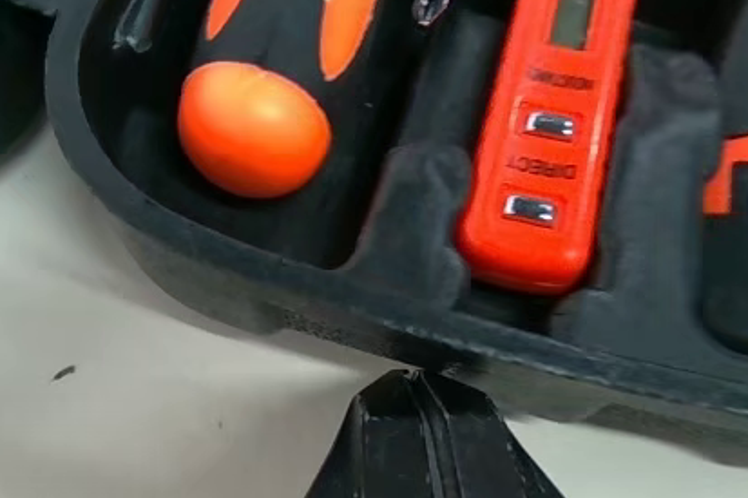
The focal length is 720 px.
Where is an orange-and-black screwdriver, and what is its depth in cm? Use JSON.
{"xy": [296, 4], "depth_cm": 9.8}
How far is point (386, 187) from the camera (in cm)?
9.2
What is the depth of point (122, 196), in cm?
8.1
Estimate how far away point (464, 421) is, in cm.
8.5
